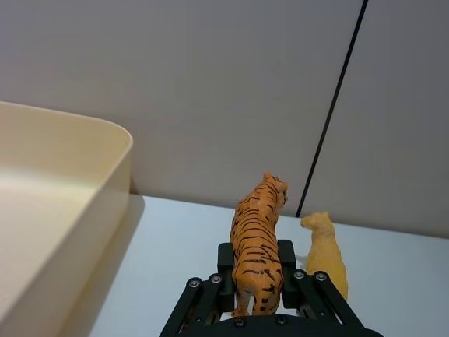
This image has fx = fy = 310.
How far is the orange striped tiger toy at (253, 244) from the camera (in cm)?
16.2
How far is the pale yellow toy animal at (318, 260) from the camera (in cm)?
23.5
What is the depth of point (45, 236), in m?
0.26
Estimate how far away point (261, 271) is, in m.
0.14
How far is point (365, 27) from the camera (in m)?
0.25
